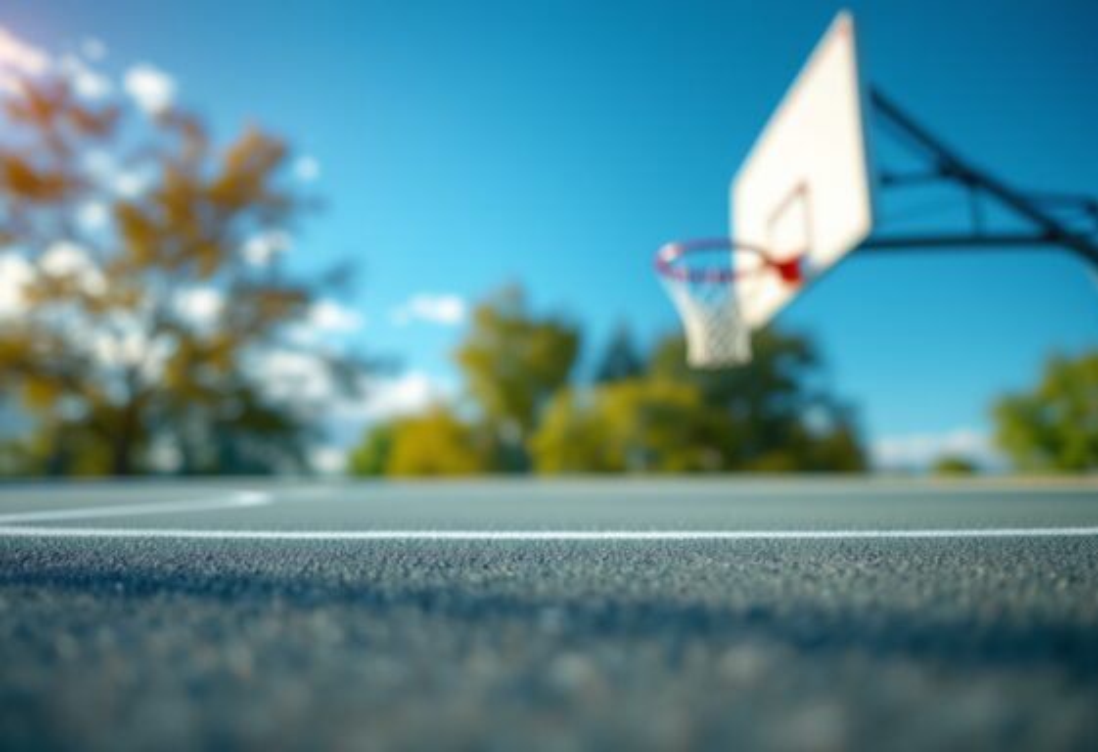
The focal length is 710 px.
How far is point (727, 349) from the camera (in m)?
3.253
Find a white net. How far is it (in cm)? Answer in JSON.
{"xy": [711, 322], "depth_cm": 324.1}
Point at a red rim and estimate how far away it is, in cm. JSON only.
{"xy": [719, 271], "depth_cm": 309.6}
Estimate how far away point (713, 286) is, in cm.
313.6
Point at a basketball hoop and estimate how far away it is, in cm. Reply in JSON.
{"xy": [717, 294], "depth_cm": 317.0}
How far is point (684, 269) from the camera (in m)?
3.059
